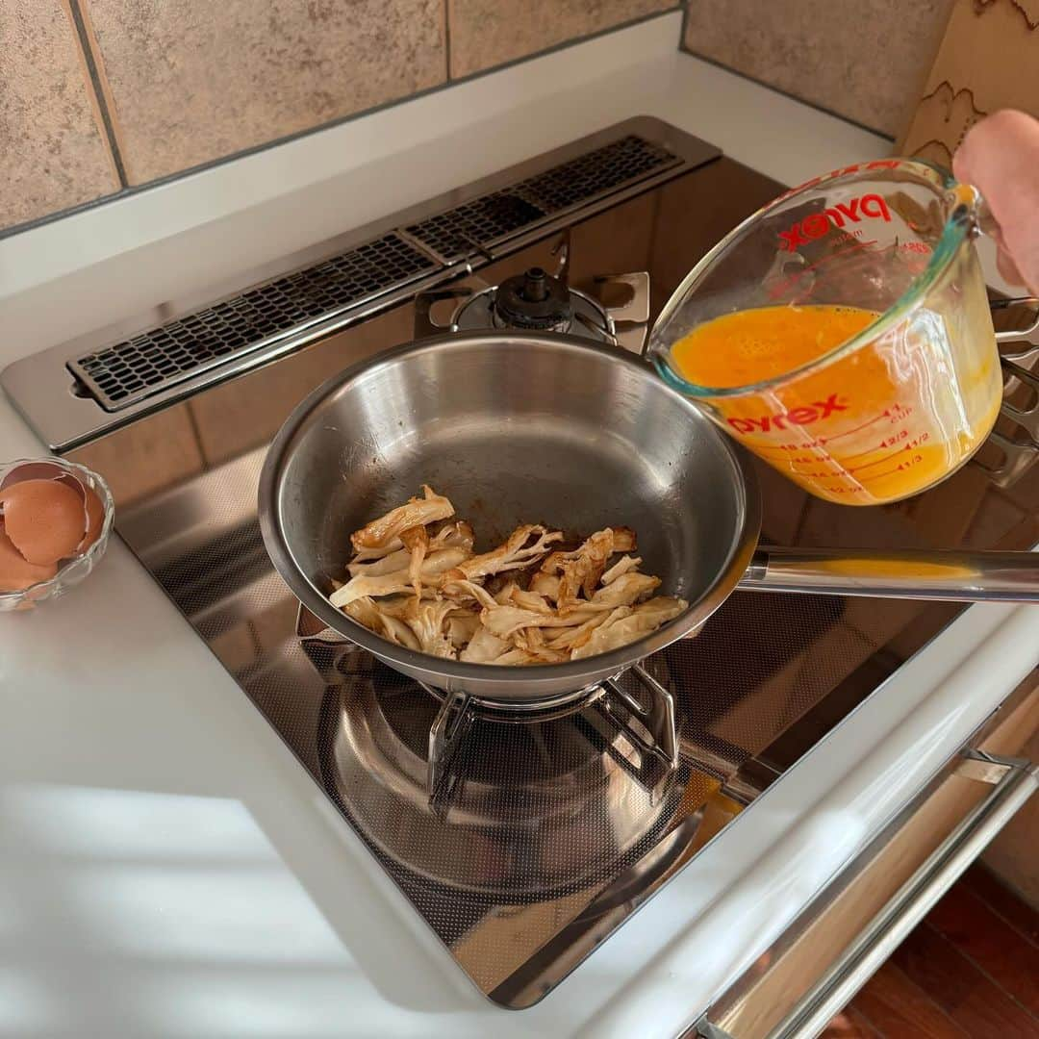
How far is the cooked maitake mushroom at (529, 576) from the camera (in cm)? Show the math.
Endpoints: (351, 542), (683, 610)
Physical span ≈ 20.7 cm
Span in the image = √((683 - 351)² + (610 - 542)²) = 339 px
Focal length ≈ 1010 px
Distance = focal length × physical span / span in the image = 1010 × 20.7 / 339 = 61.7 cm
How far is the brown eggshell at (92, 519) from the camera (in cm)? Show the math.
Endpoints: (88, 486), (83, 552)
Physical span ≈ 4.3 cm
Span in the image = √((88 - 83)² + (552 - 486)²) = 66 px
Distance = focal length × physical span / span in the image = 1010 × 4.3 / 66 = 65.8 cm
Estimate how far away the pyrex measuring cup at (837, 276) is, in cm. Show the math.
Endpoints: (646, 353), (999, 353)
Physical span ≈ 17.6 cm
Span in the image = 999 - 646 = 353 px
Distance = focal length × physical span / span in the image = 1010 × 17.6 / 353 = 50.4 cm
